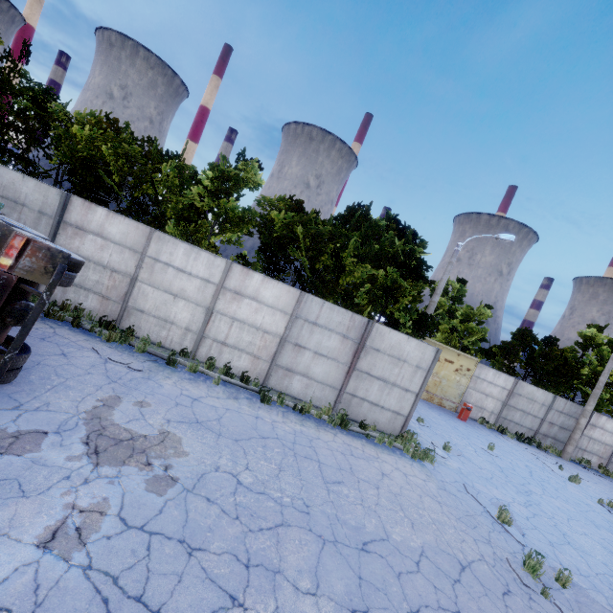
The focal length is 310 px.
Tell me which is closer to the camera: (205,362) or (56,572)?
(56,572)

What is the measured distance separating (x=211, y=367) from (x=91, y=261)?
5.40 meters

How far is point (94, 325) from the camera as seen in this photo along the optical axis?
981 cm

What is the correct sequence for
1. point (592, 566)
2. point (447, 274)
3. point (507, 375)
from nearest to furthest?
point (592, 566)
point (447, 274)
point (507, 375)

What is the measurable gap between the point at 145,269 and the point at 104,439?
640 centimetres

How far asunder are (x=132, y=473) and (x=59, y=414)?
6.48ft

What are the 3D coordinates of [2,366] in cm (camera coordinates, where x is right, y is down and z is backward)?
(-517, 102, -521)

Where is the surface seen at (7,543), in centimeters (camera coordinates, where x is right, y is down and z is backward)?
(-337, 267, -345)

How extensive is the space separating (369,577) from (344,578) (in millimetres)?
512

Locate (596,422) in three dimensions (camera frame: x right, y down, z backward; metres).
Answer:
(20.31, 8.16, -21.48)

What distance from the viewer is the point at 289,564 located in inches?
183

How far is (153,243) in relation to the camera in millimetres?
10391

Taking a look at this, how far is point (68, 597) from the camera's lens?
10.6ft

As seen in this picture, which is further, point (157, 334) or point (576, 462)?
point (576, 462)

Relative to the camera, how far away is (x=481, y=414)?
68.7 ft

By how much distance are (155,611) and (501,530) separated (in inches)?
346

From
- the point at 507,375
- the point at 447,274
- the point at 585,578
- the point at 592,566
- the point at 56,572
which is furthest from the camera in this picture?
the point at 507,375

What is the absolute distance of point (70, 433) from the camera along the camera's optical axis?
5.36 meters

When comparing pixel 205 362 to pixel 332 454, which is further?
pixel 205 362

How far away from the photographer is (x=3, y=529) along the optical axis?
11.7 feet

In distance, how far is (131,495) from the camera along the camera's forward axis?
4.68 m

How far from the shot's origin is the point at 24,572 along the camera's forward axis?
10.7 ft

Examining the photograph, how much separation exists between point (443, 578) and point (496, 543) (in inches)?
114
